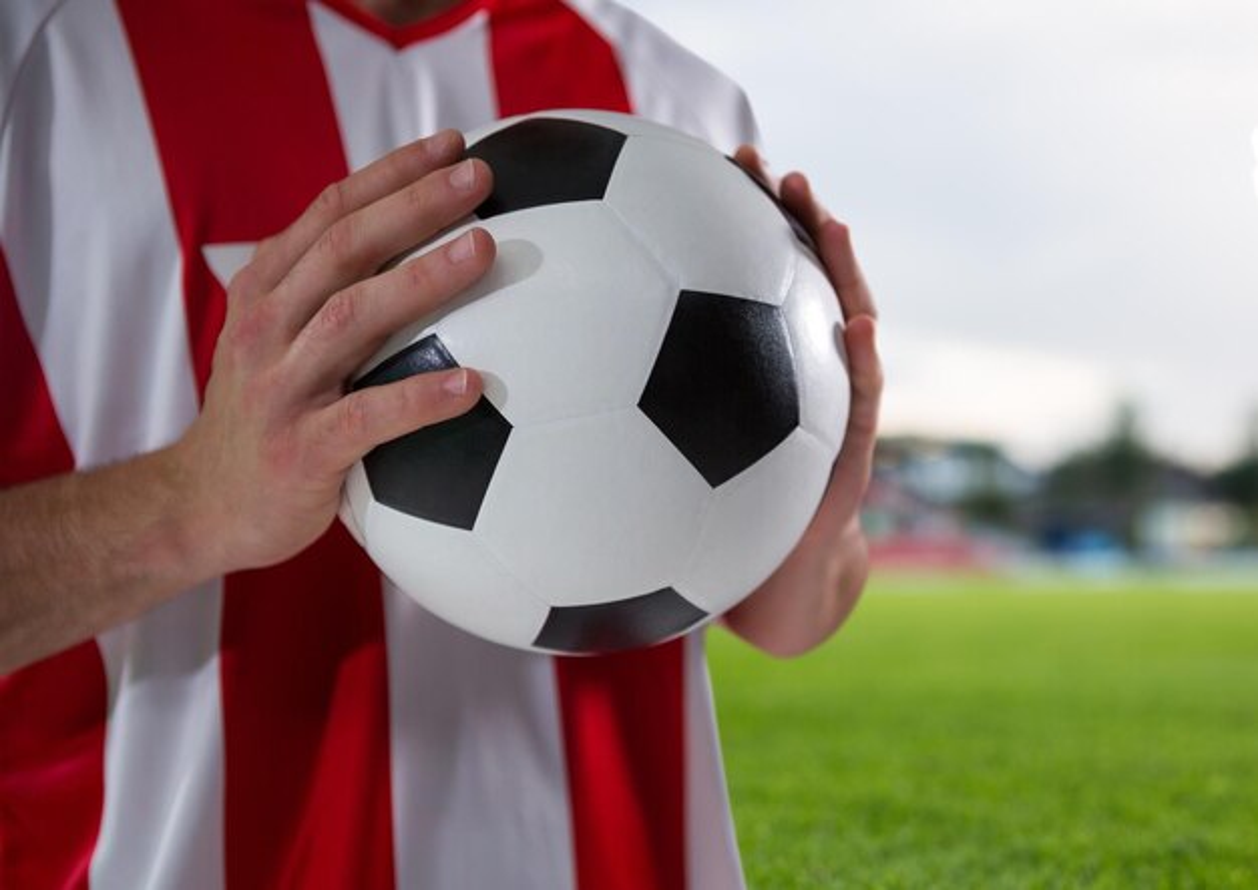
| the white and black soccer ball @ (611, 396) compared to point (167, 414), nearer | The white and black soccer ball @ (611, 396) |
| point (143, 517) distance from lens | 0.78 m |
| distance camera to point (485, 555) | 0.77 m |
| point (374, 473) camera distance | 0.77 m |
| the white and black soccer ball @ (611, 396) → point (485, 555) length | 0.09 m |
